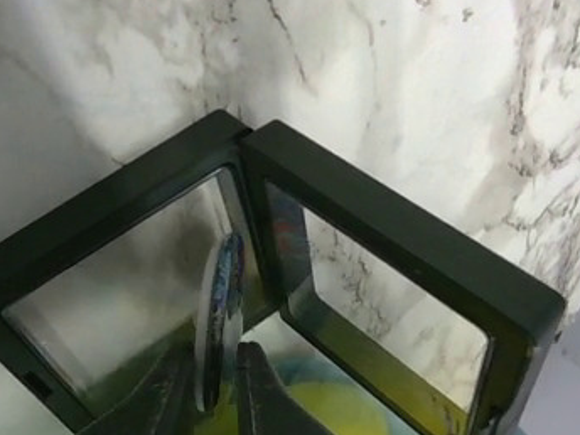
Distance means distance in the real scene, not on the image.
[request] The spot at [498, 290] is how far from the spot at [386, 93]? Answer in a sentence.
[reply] The actual distance between the spot at [386, 93] and the spot at [498, 290] is close to 9.1 centimetres.
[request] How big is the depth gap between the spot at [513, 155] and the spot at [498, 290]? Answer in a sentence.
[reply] Taking the spot at [498, 290] as the reference, the spot at [513, 155] is farther away by 15.1 centimetres.
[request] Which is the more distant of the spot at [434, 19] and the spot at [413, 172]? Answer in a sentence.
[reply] Given the spot at [434, 19] and the spot at [413, 172], the farther one from the lens is the spot at [413, 172].
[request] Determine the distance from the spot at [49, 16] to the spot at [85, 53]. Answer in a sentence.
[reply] Going straight from the spot at [49, 16] to the spot at [85, 53] covers 1.0 centimetres.
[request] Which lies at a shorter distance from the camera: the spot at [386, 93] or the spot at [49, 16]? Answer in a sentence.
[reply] Measured from the camera, the closer of the spot at [386, 93] and the spot at [49, 16] is the spot at [49, 16].
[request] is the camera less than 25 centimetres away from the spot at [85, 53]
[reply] yes
